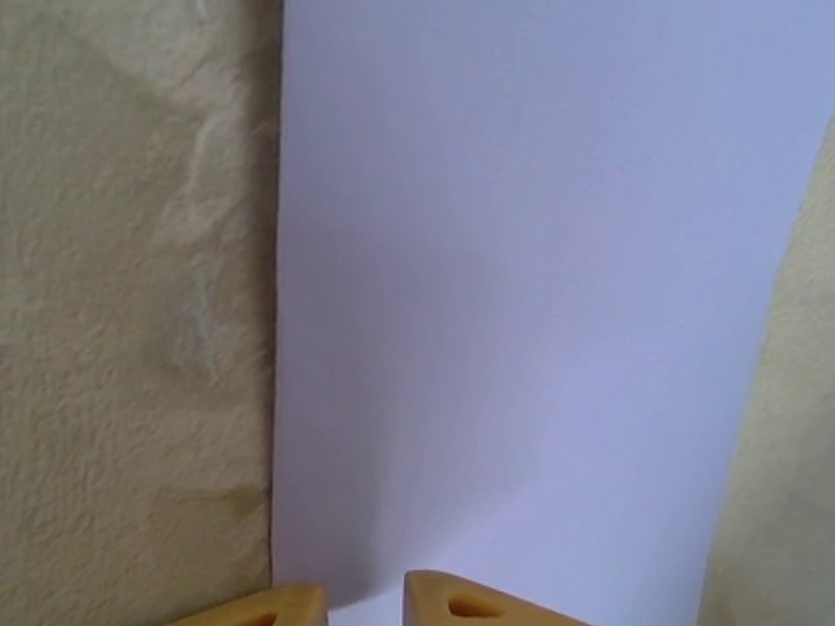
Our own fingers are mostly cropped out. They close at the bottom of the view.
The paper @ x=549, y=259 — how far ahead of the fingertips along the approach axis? About 2.1 centimeters, forward only.
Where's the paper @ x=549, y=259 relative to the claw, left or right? Should be right.
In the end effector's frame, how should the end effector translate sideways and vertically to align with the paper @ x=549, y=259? Shift 2.5 centimeters right and 3.8 centimeters up.
